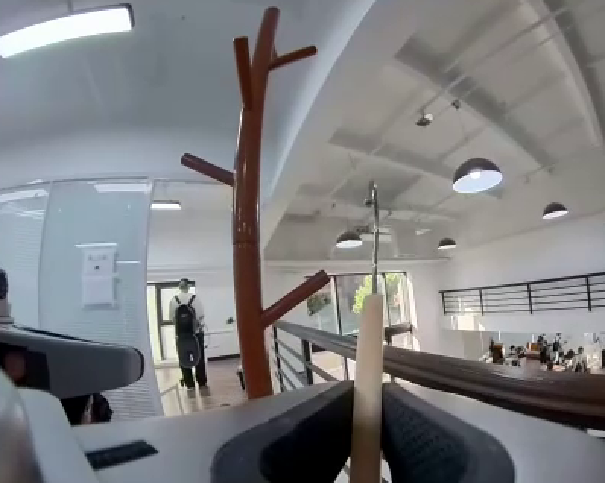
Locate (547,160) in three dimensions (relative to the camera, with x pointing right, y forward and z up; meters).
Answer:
(4.781, 2.894, 1.908)

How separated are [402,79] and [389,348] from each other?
9.750ft

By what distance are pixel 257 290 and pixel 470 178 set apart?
7.630ft

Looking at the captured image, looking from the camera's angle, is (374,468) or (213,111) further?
(213,111)

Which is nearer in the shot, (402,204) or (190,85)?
(190,85)

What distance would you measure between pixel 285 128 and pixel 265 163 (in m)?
0.598

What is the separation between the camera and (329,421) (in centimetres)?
7.3

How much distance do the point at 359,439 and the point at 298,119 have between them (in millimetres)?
1634

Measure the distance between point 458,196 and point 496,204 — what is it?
1.094 metres

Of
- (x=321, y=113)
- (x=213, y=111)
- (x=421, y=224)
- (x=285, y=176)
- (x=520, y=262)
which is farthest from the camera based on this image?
(x=421, y=224)

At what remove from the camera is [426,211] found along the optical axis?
5192mm

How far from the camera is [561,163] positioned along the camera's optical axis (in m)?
2.771

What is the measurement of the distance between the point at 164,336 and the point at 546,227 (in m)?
8.270

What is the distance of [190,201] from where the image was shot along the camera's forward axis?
13.759ft

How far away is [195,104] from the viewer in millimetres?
2339

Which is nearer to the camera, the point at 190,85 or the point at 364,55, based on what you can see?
the point at 364,55

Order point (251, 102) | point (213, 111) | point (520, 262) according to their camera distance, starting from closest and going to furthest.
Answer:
point (251, 102) < point (213, 111) < point (520, 262)

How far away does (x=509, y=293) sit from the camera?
3938 mm

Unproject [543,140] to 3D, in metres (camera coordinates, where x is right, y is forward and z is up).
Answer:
(4.119, 2.555, 2.055)

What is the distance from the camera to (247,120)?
306 millimetres

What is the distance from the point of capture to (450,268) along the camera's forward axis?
18.899ft

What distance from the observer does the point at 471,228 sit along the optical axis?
194.88 inches

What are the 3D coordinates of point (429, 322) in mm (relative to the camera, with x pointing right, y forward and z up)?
(3657, 5755, -2398)
